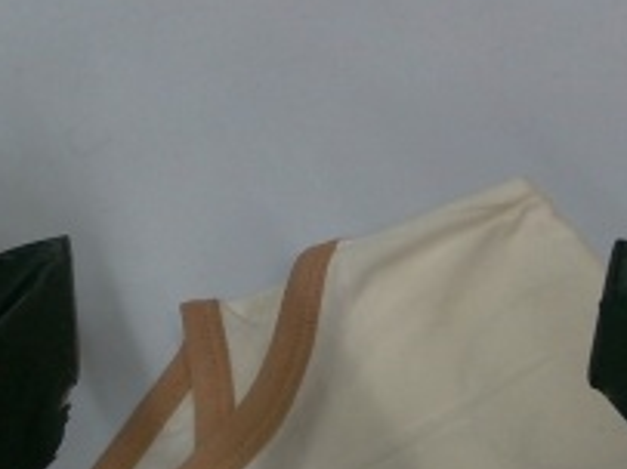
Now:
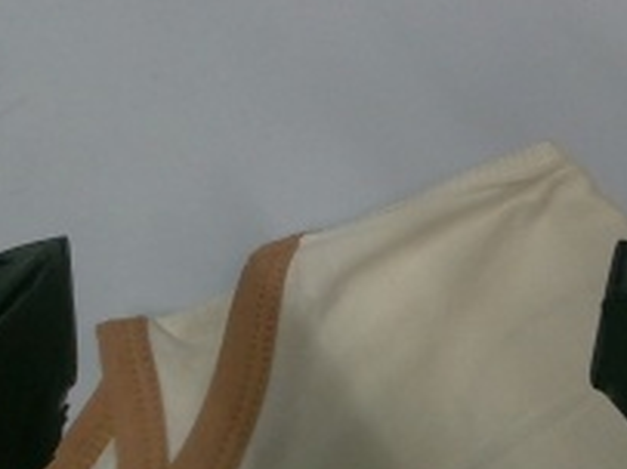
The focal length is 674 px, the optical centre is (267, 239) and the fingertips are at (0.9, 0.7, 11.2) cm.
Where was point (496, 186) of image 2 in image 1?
[483, 208]
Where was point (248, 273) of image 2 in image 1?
[298, 267]
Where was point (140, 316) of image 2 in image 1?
[214, 298]
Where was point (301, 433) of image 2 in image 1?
[337, 384]
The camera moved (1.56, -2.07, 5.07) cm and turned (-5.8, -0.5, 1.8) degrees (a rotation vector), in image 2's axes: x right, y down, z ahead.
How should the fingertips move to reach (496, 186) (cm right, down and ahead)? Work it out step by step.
Match in image 1: (483, 208)
Lens distortion: small
Corrected for the turn = (483, 208) rotated by (5.8, 0.5, -1.8) degrees = (490, 132)
Disparity in y = 132 - 186 = -54 px
Pixels from centre = 132 - 239 = -107 px
Depth = (focal length * move down - pixels from centre * move ahead) / disparity = (674 * (-2.07) - (-107) * 5.07) / (-54) = (-1395.18 - (-542.49)) / (-54) = -852.69 / (-54) = 15.8 cm
Right of the camera = (x - centre x) * depth / focal length = (496 - 267) * 15.8 / 674 = 5.4 cm
Down from the camera = (y - centre y) * depth / focal length = (186 - 239) * 15.8 / 674 = -1.2 cm
From the fingertips = (right, down, depth) - fingertips = (5.4, -1.2, 15.8) - (0.9, 0.7, 11.2) = (4.5, -1.9, 4.6) cm
Between the fingers? no
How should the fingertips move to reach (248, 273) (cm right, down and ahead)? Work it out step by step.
Match in image 1: (298, 267)
Lens distortion: small
Corrected for the turn = (298, 267) rotated by (5.8, 0.5, -1.8) degrees = (304, 198)
Disparity in y = 198 - 273 = -75 px
Pixels from centre = 198 - 239 = -41 px
Depth = (focal length * move down - pixels from centre * move ahead) / disparity = (674 * (-2.07) - (-41) * 5.07) / (-75) = (-1395.18 - (-207.87)) / (-75) = -1187.31 / (-75) = 15.8 cm
Right of the camera = (x - centre x) * depth / focal length = (248 - 267) * 15.8 / 674 = -0.4 cm
Down from the camera = (y - centre y) * depth / focal length = (273 - 239) * 15.8 / 674 = 0.8 cm
From the fingertips = (right, down, depth) - fingertips = (-0.4, 0.8, 15.8) - (0.9, 0.7, 11.2) = (-1.3, 0.1, 4.6) cm
Between the fingers? no
